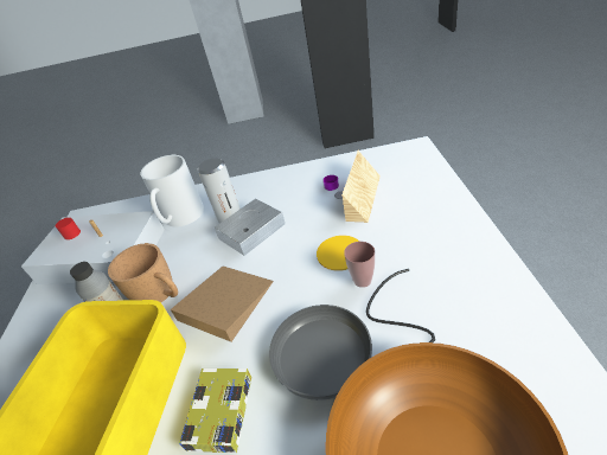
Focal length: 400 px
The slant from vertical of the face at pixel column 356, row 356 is 90 degrees.
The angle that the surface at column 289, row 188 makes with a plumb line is 90 degrees.
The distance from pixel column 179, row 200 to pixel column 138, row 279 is 225 mm.
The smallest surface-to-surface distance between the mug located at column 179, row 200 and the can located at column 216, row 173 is 46 mm.
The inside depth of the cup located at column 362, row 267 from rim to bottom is 62 mm.
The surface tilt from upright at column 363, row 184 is 34 degrees.
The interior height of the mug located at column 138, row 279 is 71 mm.
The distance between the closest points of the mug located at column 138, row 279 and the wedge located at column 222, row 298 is 13 mm.
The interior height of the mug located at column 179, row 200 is 118 mm.
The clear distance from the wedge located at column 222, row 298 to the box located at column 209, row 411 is 57 mm.
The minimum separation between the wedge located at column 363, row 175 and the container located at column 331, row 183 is 39 mm.
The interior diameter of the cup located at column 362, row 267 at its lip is 45 mm.
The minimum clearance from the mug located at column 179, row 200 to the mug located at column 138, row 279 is 102 mm.
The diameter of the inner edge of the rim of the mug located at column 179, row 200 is 84 mm.
